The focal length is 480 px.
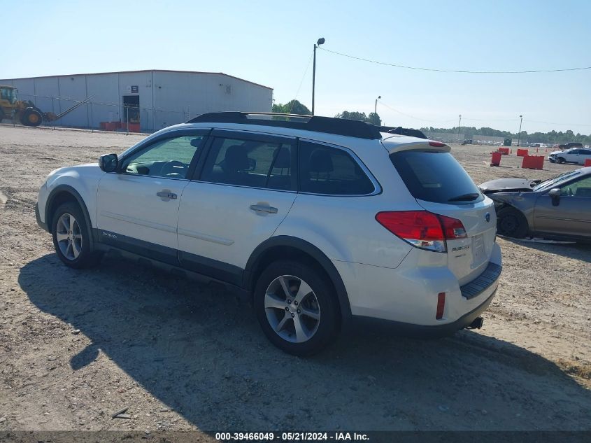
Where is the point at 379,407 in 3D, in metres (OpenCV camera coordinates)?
(0.56, 1.25, 3.21)

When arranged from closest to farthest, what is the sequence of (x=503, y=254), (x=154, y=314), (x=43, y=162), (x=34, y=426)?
(x=34, y=426) → (x=154, y=314) → (x=503, y=254) → (x=43, y=162)

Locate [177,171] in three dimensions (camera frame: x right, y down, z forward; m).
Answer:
(-1.15, -0.49, 4.66)

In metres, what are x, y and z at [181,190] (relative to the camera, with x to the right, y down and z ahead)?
(-1.05, -0.29, 4.42)

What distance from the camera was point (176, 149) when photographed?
15.9 ft

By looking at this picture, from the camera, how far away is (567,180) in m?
8.07

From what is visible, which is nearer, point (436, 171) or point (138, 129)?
point (436, 171)

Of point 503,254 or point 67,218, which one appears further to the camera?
point 503,254

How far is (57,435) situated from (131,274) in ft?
9.26

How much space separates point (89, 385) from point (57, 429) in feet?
1.52

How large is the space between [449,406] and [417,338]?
0.50 meters

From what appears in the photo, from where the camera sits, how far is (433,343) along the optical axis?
420 centimetres

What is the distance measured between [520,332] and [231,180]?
3.06 m

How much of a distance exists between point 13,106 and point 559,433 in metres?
47.3

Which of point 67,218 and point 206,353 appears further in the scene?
point 67,218

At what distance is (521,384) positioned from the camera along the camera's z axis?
11.8 feet

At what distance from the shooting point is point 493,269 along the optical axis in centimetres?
402

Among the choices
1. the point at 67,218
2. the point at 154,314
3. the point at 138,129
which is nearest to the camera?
the point at 154,314

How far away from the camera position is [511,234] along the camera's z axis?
8.45 m

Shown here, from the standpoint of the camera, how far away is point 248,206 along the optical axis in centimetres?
393

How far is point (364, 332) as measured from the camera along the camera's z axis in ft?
11.6

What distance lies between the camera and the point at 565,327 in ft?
15.4

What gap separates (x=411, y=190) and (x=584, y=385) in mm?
2026
